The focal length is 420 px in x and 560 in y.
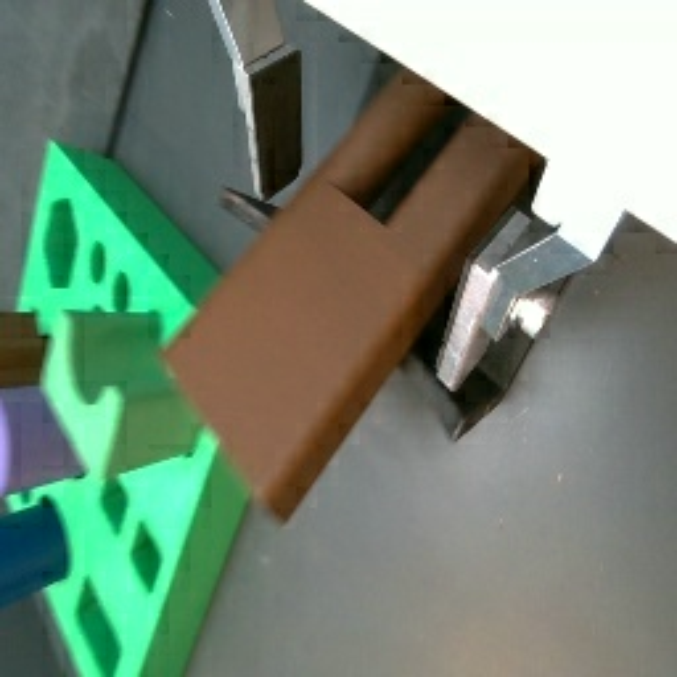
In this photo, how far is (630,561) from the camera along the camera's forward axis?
0.534ft

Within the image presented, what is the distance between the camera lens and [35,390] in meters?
0.26

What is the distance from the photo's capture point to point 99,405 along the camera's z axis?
18.3 cm

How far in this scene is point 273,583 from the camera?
0.26 metres

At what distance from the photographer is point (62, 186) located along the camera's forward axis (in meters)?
0.30

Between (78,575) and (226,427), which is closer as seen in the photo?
(226,427)

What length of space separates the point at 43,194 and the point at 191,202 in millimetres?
120

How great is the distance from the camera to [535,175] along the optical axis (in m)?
0.17

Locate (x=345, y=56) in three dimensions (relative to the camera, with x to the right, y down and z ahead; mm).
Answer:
(8, -118, 228)

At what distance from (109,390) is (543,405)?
0.617 ft

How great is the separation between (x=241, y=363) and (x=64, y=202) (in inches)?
10.15

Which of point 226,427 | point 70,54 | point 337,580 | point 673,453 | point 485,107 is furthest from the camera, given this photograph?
point 70,54

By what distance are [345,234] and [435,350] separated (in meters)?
0.05

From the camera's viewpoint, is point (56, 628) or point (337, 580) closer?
point (337, 580)

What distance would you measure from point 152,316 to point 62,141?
18.6cm

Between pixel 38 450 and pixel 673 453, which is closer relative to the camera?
pixel 673 453

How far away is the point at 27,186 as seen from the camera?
336 millimetres

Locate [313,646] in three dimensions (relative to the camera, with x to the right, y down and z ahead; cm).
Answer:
(-1.0, 13.7, 24.6)

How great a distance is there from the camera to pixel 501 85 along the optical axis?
0.224 ft

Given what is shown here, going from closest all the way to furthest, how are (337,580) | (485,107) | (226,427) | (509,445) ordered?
(485,107) < (226,427) < (509,445) < (337,580)

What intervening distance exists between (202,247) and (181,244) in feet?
0.05

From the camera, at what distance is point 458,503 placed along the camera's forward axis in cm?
19.9

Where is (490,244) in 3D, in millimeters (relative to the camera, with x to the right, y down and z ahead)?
(42, -19, 110)
